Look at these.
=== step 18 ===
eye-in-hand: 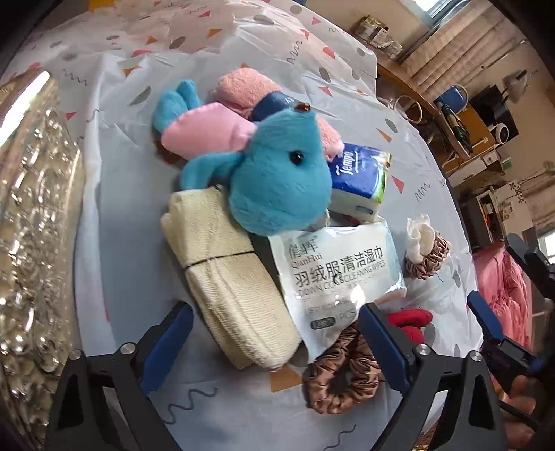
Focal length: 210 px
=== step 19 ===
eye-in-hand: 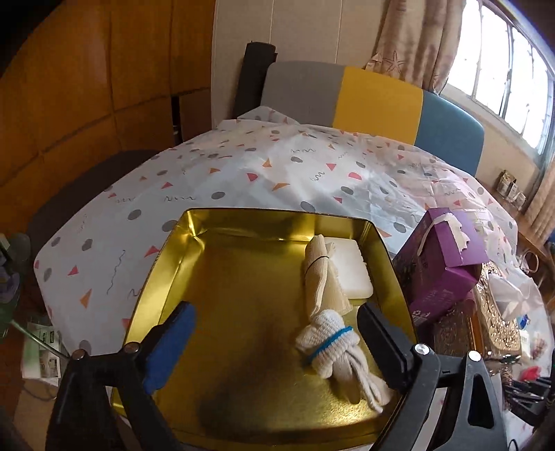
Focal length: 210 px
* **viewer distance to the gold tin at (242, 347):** 0.206 metres
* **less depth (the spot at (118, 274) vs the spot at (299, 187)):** the spot at (118, 274)
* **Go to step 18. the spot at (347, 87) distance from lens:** 0.288 metres
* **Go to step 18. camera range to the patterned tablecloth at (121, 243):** 0.108 metres
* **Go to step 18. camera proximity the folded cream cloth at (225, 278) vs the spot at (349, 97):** the folded cream cloth at (225, 278)
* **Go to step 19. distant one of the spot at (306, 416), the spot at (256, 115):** the spot at (256, 115)
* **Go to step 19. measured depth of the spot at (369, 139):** 0.768 metres
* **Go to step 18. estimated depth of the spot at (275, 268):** 0.127 metres
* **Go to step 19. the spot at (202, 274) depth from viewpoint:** 0.272 metres
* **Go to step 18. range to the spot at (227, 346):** 0.107 metres
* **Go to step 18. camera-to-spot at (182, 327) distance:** 0.096 metres
